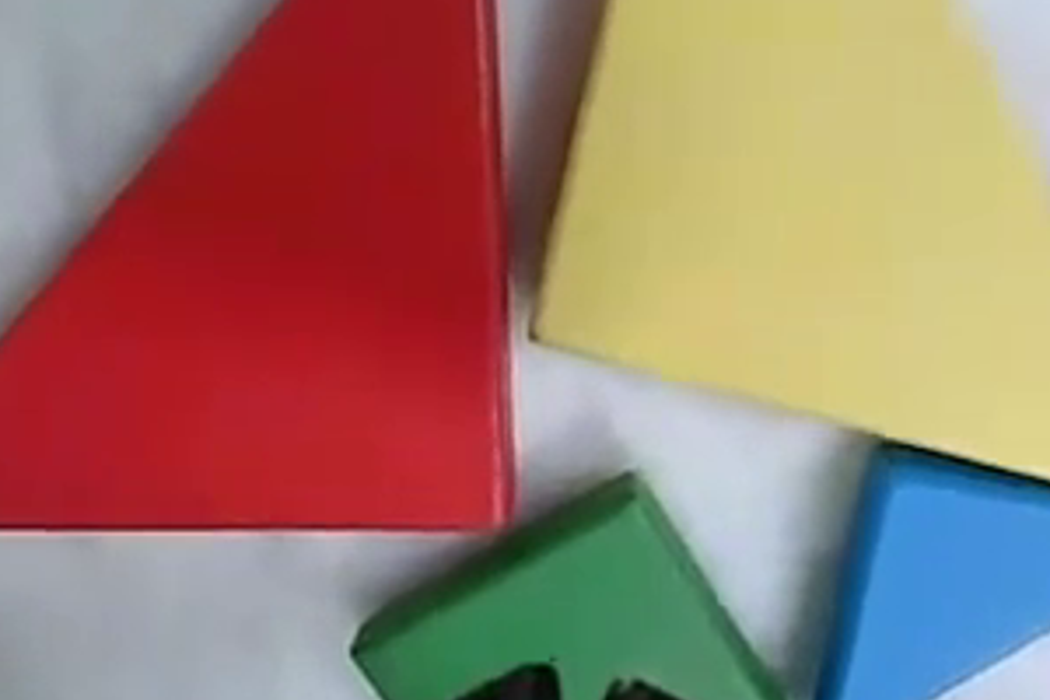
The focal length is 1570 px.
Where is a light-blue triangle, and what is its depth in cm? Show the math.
Position in the image: (974, 561)
Edges: (906, 450), (1022, 646)
Size in pixels = sqrt((1022 - 906)^2 + (646 - 450)^2) = 228 px
Physical size ≈ 2.4 cm
Distance = focal length * physical size / size in pixels = 1570 * 2.4 / 228 = 16.5 cm
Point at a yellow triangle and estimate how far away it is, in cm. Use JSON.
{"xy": [810, 222], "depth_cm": 14.7}
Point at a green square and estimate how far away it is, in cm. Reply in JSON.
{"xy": [593, 596], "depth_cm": 16.0}
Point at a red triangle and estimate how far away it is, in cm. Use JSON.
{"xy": [267, 344], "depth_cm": 15.2}
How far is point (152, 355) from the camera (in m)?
0.153
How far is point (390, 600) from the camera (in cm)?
17.1
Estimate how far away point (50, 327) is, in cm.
15.2
